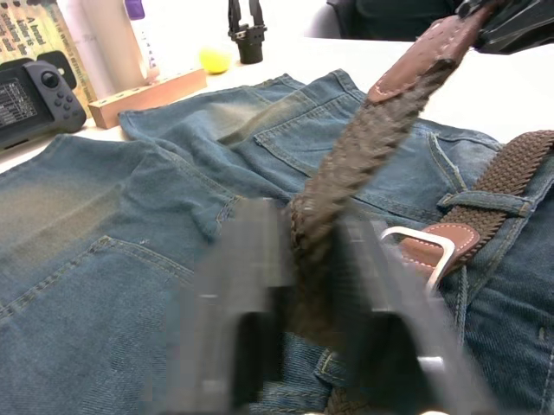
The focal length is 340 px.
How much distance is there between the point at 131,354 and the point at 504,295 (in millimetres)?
208

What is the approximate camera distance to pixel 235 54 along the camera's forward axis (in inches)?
29.64

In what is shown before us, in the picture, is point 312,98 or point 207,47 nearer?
point 312,98

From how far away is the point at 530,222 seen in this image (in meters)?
0.22

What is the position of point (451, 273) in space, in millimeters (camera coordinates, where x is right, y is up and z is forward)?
(100, -39, 192)

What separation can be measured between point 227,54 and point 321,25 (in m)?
0.45

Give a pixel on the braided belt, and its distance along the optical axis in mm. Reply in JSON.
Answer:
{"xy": [363, 147], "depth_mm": 82}

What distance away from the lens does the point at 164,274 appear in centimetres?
23.3

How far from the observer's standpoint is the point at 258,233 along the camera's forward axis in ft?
0.23

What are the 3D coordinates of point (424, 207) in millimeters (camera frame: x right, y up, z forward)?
(112, -2, 255)

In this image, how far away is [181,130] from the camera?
0.41 m

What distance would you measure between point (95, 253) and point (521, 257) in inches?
11.45

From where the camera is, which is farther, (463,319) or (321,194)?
(463,319)

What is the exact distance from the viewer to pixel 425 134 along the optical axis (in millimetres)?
361

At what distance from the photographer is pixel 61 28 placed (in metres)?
0.52

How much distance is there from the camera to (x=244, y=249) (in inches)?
2.63

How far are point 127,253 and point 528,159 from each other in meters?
0.30

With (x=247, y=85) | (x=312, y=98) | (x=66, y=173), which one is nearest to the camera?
(x=66, y=173)
